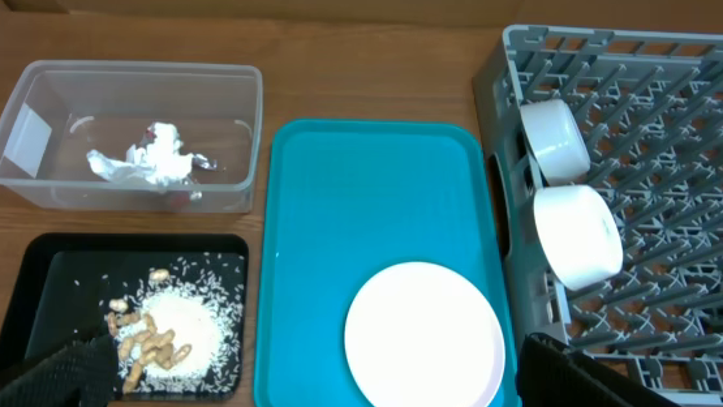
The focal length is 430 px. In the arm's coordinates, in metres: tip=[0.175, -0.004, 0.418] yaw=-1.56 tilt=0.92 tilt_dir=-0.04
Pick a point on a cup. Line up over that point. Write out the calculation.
Cup: at (579, 234)
Spot straight below the gripper: (294, 394)
Gap right in the picture ≈ 0.280 m
Gap up in the picture ≈ 0.143 m
Picture right, in the arm's axes = (cos(yaw), sin(yaw)) = (cos(-1.56), sin(-1.56)) = (0.011, -1.000)
Picture up, in the arm's axes = (-sin(yaw), cos(yaw)) = (1.000, 0.011)
Move = gap right * picture right + gap up * picture up = 0.280 * (0.011, -1.000) + 0.143 * (1.000, 0.011) = (0.146, -0.278) m
New position = tip + move = (0.175, -0.004) + (0.146, -0.278) = (0.321, -0.282) m
Length of the move = sqrt(0.146^2 + (-0.278)^2) = 0.314 m
Lined up before moving (within 0.02 m)? 0.314 >= 0.02, so no
